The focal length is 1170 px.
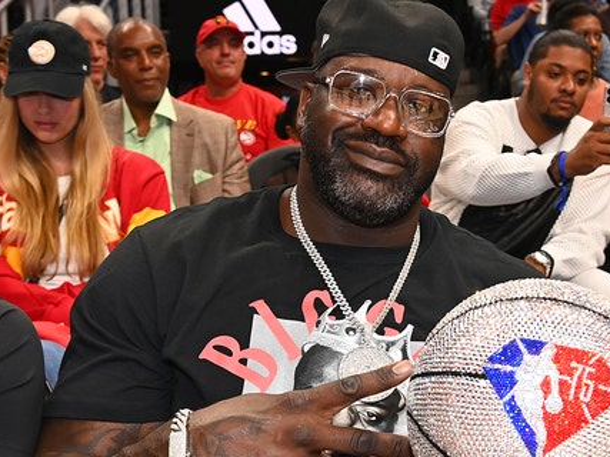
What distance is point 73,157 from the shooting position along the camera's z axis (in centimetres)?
442

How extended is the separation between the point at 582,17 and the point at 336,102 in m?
5.33

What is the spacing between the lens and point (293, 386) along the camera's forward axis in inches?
87.4

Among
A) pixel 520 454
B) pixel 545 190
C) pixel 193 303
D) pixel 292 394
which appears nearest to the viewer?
pixel 520 454

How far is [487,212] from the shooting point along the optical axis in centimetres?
484

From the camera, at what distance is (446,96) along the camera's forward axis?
2379mm

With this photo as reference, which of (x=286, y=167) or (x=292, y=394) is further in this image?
(x=286, y=167)

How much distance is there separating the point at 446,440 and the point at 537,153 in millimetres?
3390

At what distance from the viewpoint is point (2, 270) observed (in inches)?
164

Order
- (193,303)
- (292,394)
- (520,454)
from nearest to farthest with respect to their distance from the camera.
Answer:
(520,454)
(292,394)
(193,303)

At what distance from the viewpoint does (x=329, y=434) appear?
73.4 inches

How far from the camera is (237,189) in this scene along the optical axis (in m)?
5.66

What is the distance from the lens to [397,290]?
2.33m

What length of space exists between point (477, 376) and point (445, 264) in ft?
2.49

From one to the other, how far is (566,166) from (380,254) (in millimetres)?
2216

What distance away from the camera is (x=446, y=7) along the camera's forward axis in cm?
1111

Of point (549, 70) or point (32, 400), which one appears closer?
point (32, 400)

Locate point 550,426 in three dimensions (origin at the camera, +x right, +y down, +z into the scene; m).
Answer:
(0.34, 0.27, 1.60)

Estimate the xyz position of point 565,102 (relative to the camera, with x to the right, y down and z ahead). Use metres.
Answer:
(1.12, -0.54, 4.98)

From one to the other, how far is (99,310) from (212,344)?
8.9 inches

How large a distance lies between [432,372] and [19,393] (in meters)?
0.97

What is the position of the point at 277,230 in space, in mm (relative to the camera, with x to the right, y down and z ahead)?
(-57, 4, 2434)

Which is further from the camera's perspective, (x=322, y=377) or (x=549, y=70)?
(x=549, y=70)
